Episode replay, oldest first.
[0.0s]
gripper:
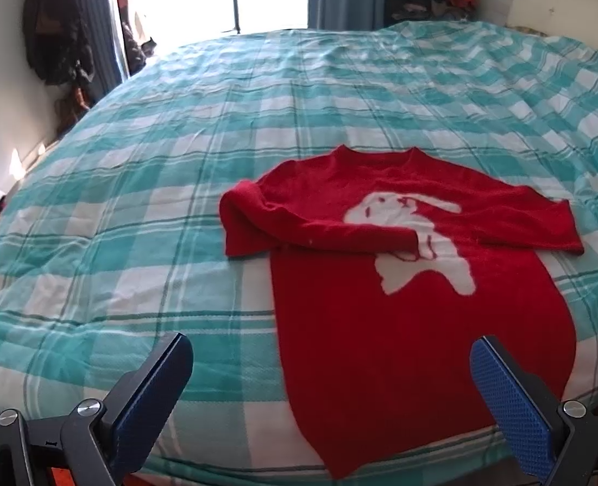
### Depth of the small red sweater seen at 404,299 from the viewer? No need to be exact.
13 inches.

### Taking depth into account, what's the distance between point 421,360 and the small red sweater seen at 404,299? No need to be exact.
3 inches.

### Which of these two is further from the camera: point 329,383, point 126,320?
Point 126,320.

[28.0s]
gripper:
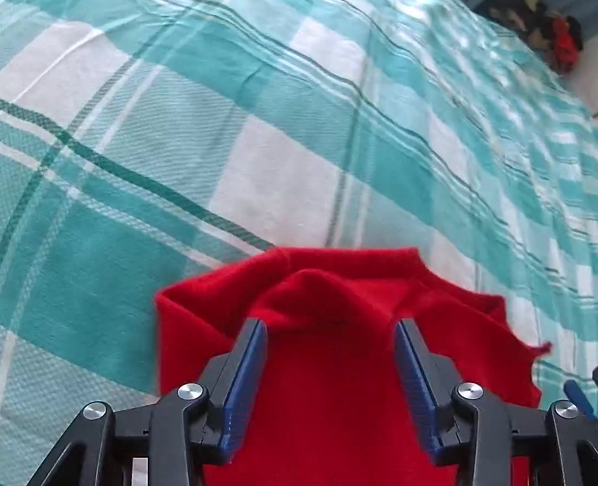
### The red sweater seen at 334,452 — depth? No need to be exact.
6 inches.

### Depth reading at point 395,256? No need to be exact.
9 inches.

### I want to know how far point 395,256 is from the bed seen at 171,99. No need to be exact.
7 inches.

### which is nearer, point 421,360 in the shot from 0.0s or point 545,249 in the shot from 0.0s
Point 421,360 in the shot from 0.0s.

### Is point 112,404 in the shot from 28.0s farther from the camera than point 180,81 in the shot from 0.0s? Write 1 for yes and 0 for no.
0

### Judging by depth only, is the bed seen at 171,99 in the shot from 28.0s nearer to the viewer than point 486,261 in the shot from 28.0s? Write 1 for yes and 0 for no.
1

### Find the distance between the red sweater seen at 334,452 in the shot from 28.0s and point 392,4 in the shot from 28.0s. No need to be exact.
24 inches.

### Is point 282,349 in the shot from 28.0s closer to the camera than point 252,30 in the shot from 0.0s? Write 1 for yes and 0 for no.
1

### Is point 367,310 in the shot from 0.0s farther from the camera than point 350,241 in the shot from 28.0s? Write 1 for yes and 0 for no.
1

